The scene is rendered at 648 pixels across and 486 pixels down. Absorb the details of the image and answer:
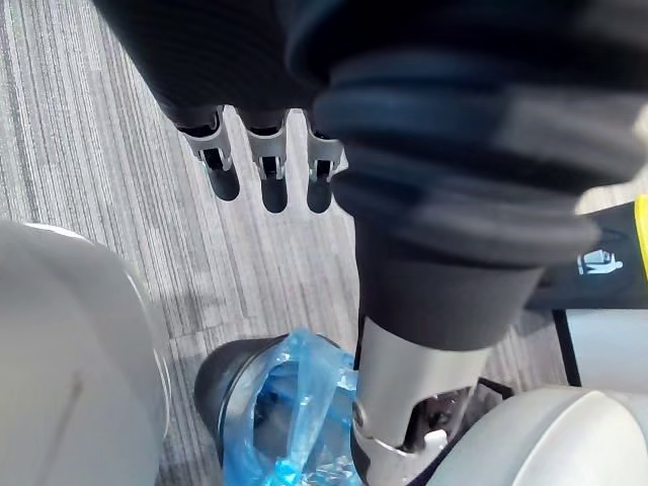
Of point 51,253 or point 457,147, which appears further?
point 51,253

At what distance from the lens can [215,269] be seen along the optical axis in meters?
0.575

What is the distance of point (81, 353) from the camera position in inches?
7.00

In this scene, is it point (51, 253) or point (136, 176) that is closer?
point (51, 253)

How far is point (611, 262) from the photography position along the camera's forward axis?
0.981 metres

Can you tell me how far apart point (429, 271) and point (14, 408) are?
0.636 feet

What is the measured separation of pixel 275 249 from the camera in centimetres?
64.2

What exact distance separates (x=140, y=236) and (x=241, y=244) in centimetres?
16.9

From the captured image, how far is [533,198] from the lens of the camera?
0.048 metres

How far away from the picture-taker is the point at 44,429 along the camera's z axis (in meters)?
0.146

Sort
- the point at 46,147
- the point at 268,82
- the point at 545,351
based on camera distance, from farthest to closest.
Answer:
the point at 545,351
the point at 46,147
the point at 268,82

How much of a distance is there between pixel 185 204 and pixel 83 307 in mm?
414

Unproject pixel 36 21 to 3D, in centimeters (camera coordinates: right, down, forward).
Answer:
(-49.7, -38.9, 50.3)

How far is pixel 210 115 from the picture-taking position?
0.104 m

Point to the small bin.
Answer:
[216, 383]

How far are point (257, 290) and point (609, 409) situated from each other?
2.433ft

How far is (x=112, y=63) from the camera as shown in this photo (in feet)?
1.814

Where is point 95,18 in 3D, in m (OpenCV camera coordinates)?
(-0.429, -0.425, 0.552)
